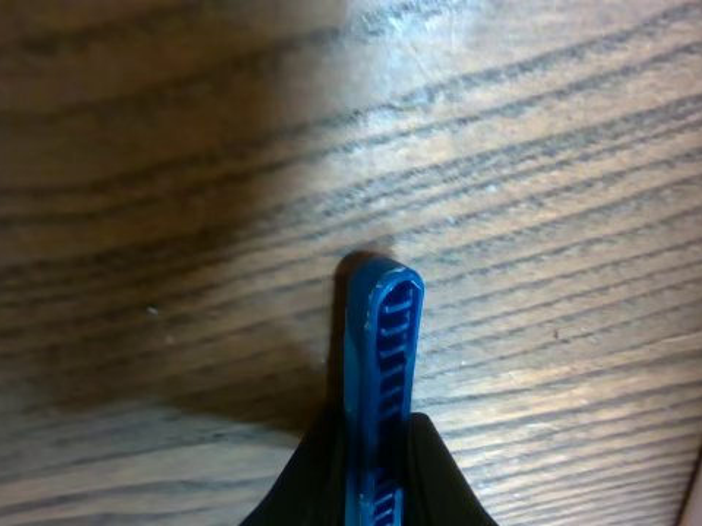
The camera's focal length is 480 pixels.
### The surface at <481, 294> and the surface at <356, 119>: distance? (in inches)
1.7 in

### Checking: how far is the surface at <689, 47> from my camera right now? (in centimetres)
8.0 cm

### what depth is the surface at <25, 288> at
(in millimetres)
75 mm

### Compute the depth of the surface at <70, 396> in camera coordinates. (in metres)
0.084 m

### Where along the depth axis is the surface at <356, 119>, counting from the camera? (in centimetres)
7.5 cm

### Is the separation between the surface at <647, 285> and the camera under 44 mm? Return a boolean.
False

